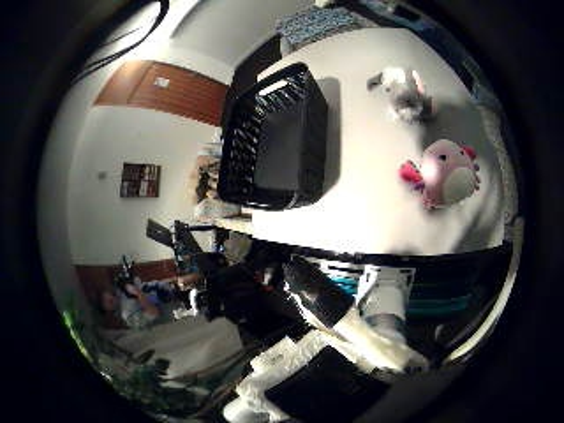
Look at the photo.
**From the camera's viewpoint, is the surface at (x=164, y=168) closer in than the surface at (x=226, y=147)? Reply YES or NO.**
NO

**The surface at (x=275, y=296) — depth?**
1.308 metres

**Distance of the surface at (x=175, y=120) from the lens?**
1.745 metres

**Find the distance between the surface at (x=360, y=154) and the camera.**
0.263 metres

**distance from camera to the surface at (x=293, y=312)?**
1.174 metres

